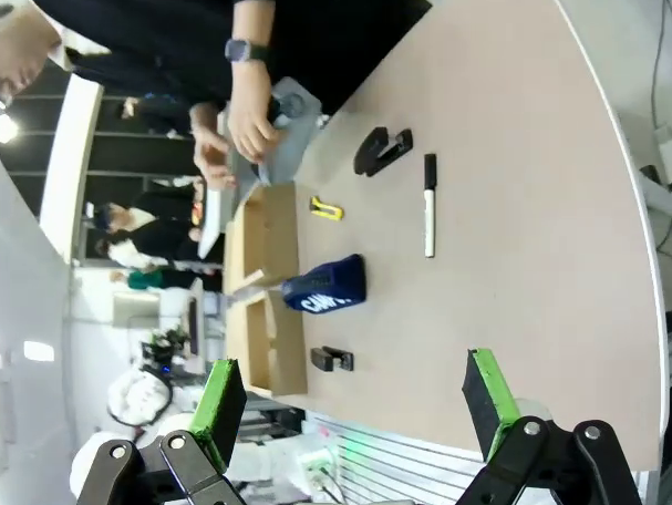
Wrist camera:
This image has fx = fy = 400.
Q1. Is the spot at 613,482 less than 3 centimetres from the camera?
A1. No.

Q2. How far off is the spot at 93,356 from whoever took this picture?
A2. Somewhere near 488.7 centimetres.

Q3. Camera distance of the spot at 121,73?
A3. Roughly 67.8 centimetres.

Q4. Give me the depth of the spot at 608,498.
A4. Its depth is about 6.1 centimetres.

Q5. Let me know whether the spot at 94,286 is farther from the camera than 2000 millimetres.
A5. Yes.

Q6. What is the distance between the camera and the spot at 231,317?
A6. Close to 114.8 centimetres.

